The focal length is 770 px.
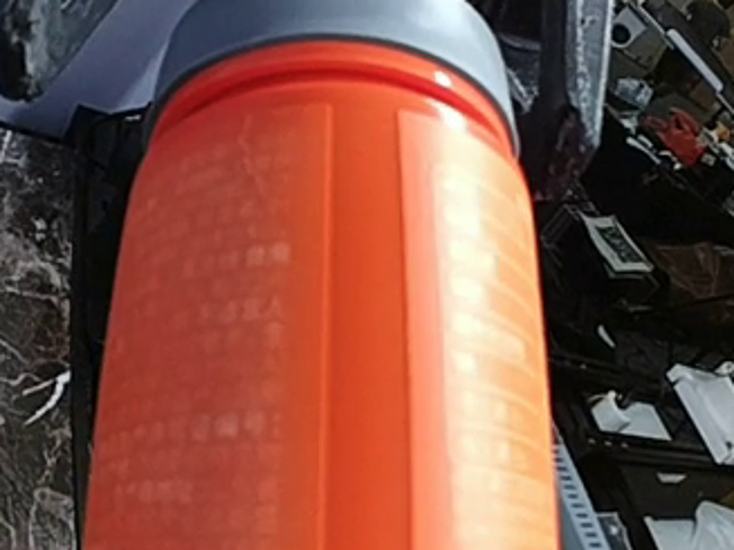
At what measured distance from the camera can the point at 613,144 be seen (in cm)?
353.0

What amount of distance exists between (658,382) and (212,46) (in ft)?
3.247

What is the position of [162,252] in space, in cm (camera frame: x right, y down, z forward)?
(-2.0, -0.2, 7.5)

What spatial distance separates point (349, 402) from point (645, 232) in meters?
3.747

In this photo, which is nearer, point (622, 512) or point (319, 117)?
point (319, 117)

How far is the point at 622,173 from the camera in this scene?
3483mm

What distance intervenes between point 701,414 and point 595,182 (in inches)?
109.09

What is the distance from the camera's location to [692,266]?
343.4 centimetres

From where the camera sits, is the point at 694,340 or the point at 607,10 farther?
the point at 694,340

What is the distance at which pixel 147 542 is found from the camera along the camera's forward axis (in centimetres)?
6.1

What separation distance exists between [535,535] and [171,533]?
3.2 centimetres

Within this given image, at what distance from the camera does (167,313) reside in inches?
2.78

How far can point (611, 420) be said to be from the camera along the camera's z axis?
2.699 feet

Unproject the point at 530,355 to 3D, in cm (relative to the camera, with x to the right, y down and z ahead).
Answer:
(1.6, 0.8, 7.5)

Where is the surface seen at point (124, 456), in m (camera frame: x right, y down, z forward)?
(-0.022, 0.017, 0.067)

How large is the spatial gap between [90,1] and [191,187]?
7.0 cm

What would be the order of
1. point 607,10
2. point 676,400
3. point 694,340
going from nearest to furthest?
point 607,10 < point 676,400 < point 694,340

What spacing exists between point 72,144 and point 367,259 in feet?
2.243

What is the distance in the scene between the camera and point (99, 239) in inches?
23.36

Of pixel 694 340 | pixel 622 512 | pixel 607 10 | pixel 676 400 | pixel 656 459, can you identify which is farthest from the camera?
pixel 694 340

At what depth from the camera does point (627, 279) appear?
306.6cm

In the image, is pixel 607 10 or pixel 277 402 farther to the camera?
pixel 607 10

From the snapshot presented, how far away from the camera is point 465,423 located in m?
0.065
